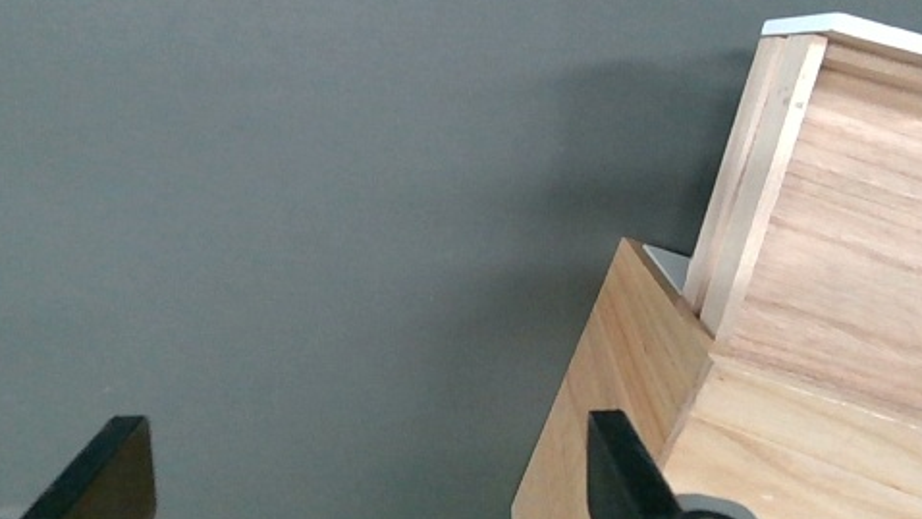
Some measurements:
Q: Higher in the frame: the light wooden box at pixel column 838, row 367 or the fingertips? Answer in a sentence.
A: The light wooden box at pixel column 838, row 367 is higher in the frame.
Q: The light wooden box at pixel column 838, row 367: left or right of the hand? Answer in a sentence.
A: That's right.
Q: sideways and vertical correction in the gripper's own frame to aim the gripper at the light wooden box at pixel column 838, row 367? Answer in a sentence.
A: You'd move 27.0 centimeters right and 8.1 centimeters down.
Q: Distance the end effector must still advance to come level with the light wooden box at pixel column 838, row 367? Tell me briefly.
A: Still 29.3 centimeters.
